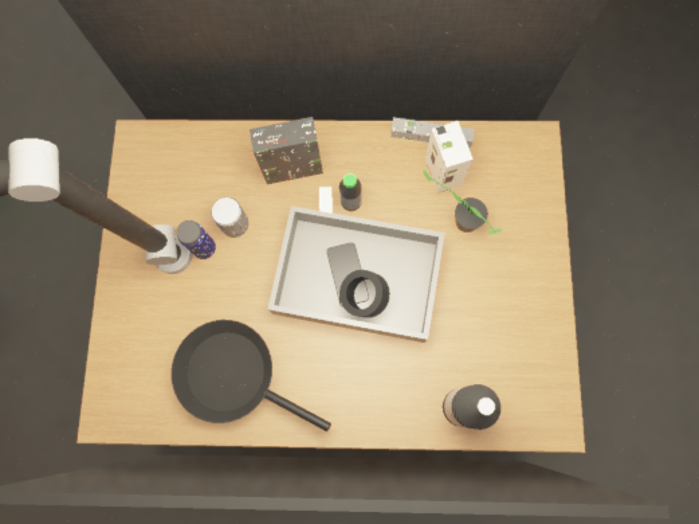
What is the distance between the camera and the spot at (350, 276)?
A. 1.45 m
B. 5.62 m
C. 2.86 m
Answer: A. 1.45 m
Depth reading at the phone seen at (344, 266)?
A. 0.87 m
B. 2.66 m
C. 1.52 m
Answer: C. 1.52 m
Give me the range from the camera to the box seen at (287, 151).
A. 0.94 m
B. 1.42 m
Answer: B. 1.42 m
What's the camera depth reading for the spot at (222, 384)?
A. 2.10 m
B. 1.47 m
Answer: B. 1.47 m
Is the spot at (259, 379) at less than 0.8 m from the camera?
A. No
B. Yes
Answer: A. No
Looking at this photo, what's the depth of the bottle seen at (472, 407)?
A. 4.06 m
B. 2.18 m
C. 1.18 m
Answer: C. 1.18 m
